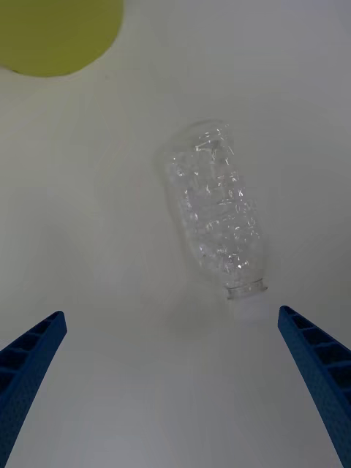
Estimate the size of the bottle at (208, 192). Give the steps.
Real span ≈ 16.8 cm
Edges: (187, 128), (244, 295)
Apparent span = √((244 - 187)² + (295 - 128)²) = 176 px
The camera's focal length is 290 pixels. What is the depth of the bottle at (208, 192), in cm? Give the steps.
Depth = focal length × real span / apparent span = 290 × 16.8 / 176 = 27.7 cm
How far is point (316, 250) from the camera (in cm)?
25.9
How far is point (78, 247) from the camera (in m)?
0.267
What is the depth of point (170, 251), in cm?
26.5
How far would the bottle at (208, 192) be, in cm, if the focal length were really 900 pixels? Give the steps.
Depth = focal length × real span / apparent span = 900 × 16.8 / 176 = 85.9 cm
